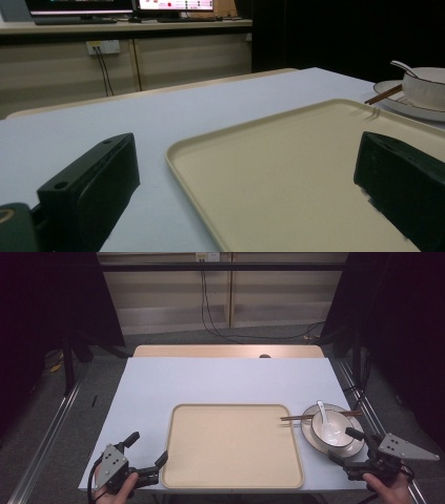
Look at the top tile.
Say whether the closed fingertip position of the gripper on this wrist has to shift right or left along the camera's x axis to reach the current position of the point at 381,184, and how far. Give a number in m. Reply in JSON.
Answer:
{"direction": "right", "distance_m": 0.045}

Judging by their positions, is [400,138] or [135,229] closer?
[135,229]

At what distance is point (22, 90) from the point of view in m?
1.18

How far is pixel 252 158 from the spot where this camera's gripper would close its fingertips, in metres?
0.18

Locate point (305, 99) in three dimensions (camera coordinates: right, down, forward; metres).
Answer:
(0.173, -0.055, 0.478)

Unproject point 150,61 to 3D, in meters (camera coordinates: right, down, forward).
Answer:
(-0.460, -0.414, 1.451)

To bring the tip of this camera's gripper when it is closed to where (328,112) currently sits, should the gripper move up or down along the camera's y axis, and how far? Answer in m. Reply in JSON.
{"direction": "up", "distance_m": 0.032}

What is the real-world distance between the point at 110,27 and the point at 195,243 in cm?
134.4

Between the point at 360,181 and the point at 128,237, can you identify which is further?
the point at 128,237

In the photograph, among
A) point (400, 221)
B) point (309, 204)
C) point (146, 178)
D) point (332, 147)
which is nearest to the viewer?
point (400, 221)

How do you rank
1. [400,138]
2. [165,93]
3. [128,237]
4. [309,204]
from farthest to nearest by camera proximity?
1. [165,93]
2. [400,138]
3. [309,204]
4. [128,237]

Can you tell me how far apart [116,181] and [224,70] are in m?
1.72

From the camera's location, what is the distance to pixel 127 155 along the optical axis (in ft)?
0.27

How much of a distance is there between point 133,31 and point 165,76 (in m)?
0.34

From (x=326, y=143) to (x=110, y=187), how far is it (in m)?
0.31

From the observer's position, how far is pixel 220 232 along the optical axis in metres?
0.20

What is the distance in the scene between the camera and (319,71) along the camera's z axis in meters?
0.69

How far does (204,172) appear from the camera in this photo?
0.27 metres

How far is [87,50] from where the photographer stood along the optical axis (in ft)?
4.14

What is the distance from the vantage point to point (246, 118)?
0.40 meters

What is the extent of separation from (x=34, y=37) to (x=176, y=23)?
725 millimetres

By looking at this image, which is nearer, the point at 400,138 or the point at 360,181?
the point at 360,181

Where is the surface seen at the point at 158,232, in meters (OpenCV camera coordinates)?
(-0.057, 0.093, 0.199)

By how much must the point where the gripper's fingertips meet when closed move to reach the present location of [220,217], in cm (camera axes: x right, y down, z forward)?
(-1.2, 7.7, 9.8)

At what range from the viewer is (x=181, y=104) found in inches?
17.83

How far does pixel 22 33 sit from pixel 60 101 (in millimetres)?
368

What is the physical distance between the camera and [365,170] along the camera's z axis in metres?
0.09
